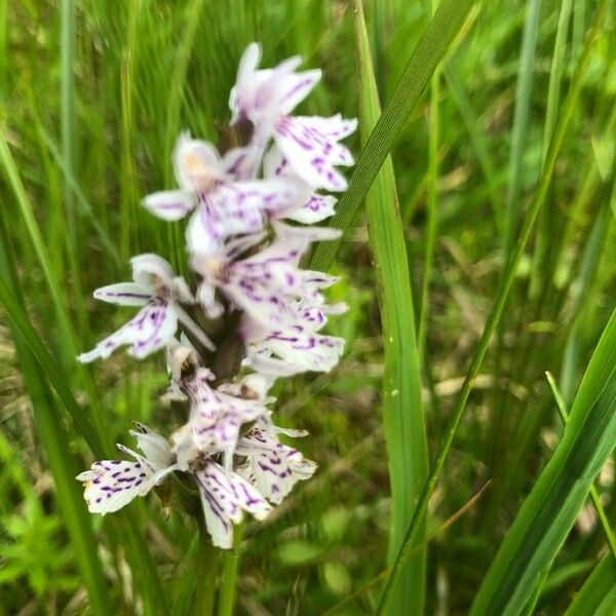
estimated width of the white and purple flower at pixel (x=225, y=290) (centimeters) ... 3
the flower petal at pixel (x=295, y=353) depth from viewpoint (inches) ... 6
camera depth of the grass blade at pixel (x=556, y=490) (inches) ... 7
